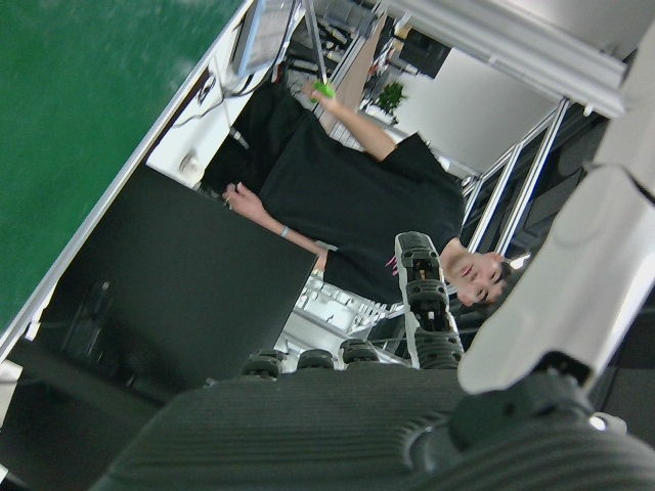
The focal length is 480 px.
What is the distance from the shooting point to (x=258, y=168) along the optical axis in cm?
152.6

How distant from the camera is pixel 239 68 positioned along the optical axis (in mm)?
1082

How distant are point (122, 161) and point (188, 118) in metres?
0.733

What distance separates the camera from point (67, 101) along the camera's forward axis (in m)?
0.230

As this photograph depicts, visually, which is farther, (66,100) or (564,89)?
(564,89)

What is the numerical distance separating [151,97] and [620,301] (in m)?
0.299

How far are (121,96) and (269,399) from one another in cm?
23.9

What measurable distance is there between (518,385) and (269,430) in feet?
0.136

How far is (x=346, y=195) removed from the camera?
4.988 ft

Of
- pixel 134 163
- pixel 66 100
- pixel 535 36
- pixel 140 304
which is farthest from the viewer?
pixel 140 304

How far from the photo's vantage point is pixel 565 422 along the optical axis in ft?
0.208

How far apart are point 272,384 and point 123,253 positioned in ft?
2.005

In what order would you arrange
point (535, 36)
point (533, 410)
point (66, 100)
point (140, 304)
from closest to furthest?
point (533, 410) < point (66, 100) < point (535, 36) < point (140, 304)

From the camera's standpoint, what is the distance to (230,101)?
119.6 cm

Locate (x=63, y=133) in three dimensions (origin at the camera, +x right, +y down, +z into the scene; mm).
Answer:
(-134, -58, 239)

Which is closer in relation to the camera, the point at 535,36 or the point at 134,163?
the point at 134,163

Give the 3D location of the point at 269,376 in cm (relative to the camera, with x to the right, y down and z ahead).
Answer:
(-2.1, 4.6, 17.1)

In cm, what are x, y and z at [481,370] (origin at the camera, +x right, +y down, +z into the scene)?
(2.5, 2.0, 7.7)

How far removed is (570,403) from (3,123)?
0.752ft

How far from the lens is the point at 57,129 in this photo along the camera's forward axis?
234mm

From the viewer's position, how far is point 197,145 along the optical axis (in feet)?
3.685

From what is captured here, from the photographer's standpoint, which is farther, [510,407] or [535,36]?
[535,36]

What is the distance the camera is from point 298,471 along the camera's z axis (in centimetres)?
7.3
